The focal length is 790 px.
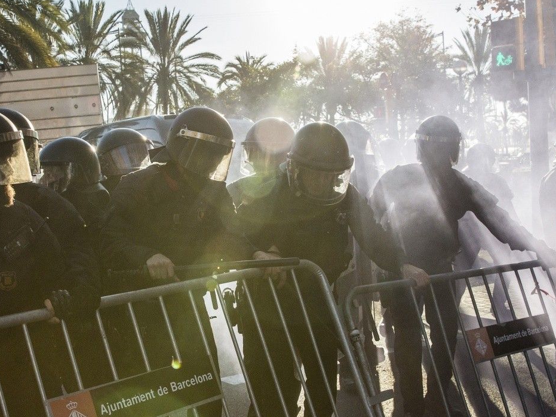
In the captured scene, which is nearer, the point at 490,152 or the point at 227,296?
the point at 227,296

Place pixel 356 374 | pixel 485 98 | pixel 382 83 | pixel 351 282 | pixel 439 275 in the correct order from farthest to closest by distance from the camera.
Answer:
pixel 485 98, pixel 382 83, pixel 351 282, pixel 439 275, pixel 356 374

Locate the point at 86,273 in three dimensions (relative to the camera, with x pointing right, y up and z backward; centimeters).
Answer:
(-79, -27, -320)

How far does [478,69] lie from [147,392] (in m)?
69.7

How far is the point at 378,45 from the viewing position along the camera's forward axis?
58.3 m

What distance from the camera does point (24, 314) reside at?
2987 millimetres

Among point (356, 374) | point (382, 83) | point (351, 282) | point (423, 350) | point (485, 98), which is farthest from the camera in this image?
point (485, 98)

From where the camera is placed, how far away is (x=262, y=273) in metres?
3.84

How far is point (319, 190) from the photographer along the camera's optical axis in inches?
163

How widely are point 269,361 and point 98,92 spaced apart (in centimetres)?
1425

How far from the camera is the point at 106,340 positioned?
331 centimetres

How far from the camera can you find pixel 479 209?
511 centimetres

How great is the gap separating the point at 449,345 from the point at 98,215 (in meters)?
2.38

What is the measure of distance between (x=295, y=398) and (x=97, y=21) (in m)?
34.5

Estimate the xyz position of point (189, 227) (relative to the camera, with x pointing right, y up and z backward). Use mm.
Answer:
(-451, -96, -3947)

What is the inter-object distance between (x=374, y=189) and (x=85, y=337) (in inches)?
95.5

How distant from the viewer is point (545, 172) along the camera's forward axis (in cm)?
1097

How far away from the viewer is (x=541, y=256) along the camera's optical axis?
4.85m

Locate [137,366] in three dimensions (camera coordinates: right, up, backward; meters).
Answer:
(-0.68, -0.76, -3.72)

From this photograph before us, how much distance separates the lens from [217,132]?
3.92 m

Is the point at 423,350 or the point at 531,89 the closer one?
the point at 423,350

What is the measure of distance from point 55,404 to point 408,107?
5928 centimetres

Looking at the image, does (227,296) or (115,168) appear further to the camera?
(115,168)
